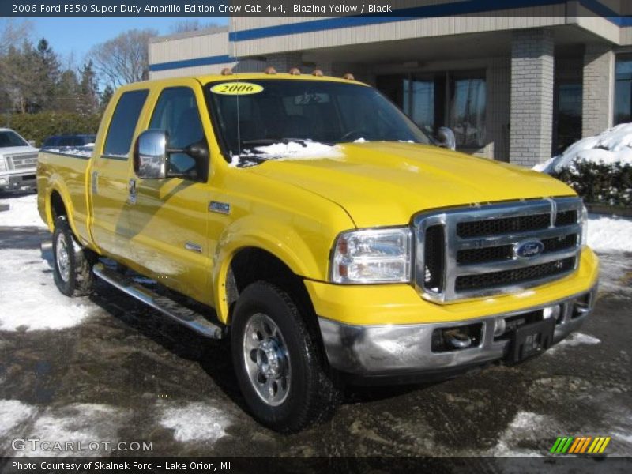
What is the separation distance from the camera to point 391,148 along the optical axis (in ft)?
14.5

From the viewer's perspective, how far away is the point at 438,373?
10.9 ft

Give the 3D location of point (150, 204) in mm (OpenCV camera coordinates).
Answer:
(-1216, -241, 4852)

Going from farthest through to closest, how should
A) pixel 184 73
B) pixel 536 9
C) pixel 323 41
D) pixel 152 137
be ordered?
pixel 184 73 > pixel 323 41 > pixel 536 9 > pixel 152 137

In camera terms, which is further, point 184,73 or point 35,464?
point 184,73

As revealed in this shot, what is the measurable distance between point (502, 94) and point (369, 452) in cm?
1567

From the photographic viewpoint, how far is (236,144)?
14.1 ft

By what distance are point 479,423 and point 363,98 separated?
2647 mm

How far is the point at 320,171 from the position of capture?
3.74 metres

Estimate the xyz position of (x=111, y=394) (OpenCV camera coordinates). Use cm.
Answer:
(-136, 105, 440)

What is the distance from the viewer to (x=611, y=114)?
16094 mm

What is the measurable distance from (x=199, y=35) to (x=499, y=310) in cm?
2157

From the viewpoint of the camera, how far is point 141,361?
5.04m

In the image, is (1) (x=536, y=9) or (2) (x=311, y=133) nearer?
(2) (x=311, y=133)

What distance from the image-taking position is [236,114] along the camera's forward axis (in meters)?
4.48

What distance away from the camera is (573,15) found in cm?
1264

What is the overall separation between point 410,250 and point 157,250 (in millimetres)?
2285

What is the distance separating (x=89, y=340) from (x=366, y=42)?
11587mm

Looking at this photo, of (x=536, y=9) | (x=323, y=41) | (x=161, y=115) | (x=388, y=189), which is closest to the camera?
(x=388, y=189)

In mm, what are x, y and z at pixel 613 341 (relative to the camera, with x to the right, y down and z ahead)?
(2410, 848, 5352)

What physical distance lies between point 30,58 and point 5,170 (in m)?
51.5

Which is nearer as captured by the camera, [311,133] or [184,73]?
[311,133]

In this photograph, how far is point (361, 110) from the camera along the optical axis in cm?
506
